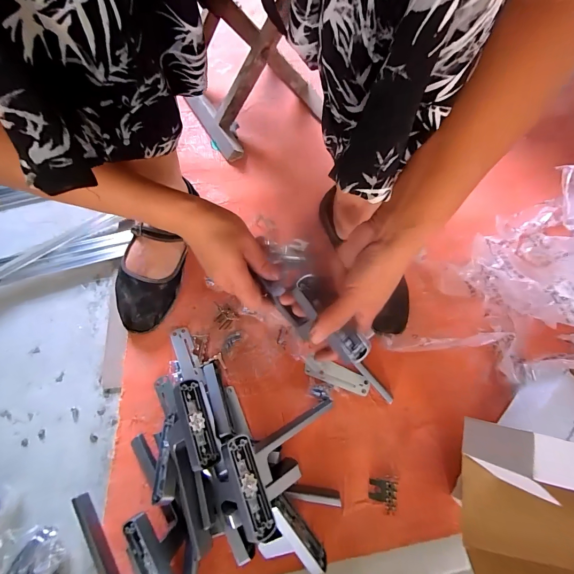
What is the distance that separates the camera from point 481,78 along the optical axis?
9.42 inches

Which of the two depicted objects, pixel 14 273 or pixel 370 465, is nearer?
pixel 370 465

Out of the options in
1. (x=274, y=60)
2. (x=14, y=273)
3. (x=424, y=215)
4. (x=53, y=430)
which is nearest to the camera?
(x=424, y=215)

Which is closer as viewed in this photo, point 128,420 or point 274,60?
point 128,420

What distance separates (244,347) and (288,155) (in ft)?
1.283

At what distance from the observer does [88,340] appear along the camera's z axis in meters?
0.485

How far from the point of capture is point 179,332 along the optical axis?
473 mm

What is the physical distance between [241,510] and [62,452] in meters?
0.279

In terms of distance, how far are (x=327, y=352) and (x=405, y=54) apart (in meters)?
0.262

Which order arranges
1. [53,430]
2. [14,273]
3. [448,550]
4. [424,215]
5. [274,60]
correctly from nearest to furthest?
1. [424,215]
2. [448,550]
3. [53,430]
4. [14,273]
5. [274,60]

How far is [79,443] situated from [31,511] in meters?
0.083

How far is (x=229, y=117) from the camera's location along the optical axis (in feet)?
1.985

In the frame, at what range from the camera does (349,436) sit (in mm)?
432

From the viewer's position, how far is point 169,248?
462mm

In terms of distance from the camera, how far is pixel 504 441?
313 millimetres

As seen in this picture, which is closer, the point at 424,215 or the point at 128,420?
the point at 424,215

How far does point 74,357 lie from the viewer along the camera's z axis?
475 mm

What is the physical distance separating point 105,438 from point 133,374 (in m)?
0.091

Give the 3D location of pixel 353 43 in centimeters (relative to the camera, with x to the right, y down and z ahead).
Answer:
(4.5, -16.5, 21.1)

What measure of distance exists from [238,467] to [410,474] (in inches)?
9.18

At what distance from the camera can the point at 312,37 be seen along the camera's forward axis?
24.3 cm

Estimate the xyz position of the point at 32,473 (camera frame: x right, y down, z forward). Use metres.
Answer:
(-0.336, 0.246, 0.413)

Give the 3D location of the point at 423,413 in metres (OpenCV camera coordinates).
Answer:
(0.191, 0.178, 0.439)
